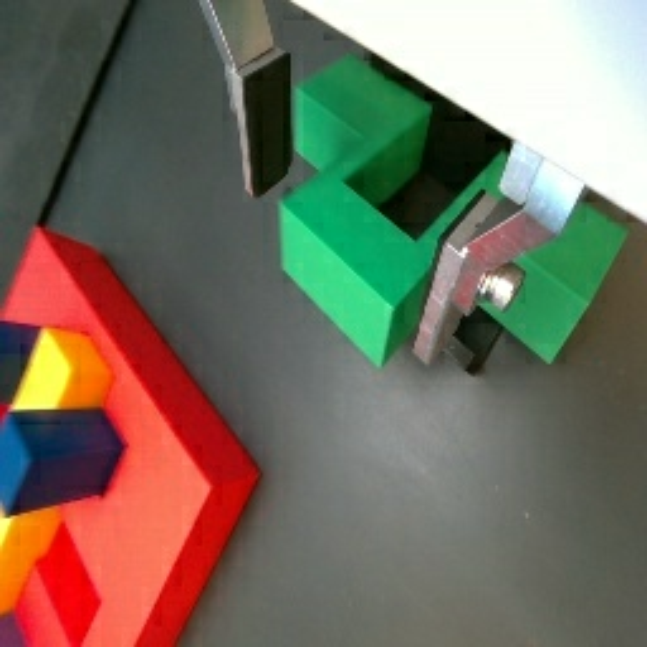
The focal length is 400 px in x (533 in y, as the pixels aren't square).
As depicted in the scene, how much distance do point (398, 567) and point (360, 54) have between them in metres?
0.24

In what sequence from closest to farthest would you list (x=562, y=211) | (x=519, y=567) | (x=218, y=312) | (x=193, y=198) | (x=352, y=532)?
1. (x=562, y=211)
2. (x=519, y=567)
3. (x=352, y=532)
4. (x=218, y=312)
5. (x=193, y=198)

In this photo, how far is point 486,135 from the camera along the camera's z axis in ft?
0.64

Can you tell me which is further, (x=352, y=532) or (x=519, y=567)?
(x=352, y=532)

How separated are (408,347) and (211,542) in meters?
0.15

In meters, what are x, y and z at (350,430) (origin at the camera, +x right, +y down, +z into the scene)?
(0.021, 0.048, 0.242)

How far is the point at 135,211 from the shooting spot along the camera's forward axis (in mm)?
344

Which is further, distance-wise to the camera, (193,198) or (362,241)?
(193,198)

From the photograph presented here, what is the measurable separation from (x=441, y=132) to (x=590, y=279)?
0.10 metres

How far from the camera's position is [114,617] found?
237 millimetres

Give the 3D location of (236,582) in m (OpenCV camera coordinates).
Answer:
(-0.054, 0.130, 0.265)

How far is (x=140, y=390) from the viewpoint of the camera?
0.25 m

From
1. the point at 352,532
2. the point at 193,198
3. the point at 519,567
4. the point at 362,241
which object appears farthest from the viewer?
the point at 193,198

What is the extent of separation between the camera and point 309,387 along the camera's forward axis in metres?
0.26

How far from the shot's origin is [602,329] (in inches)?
7.58

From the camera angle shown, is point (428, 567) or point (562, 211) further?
point (428, 567)

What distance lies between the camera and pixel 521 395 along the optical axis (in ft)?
0.67

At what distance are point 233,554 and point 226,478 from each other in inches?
2.41

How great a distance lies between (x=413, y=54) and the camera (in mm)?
73

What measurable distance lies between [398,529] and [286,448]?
0.08 metres

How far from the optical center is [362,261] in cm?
15.3

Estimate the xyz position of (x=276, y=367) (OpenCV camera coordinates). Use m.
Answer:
(-0.026, 0.021, 0.268)

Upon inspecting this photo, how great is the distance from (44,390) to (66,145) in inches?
8.97
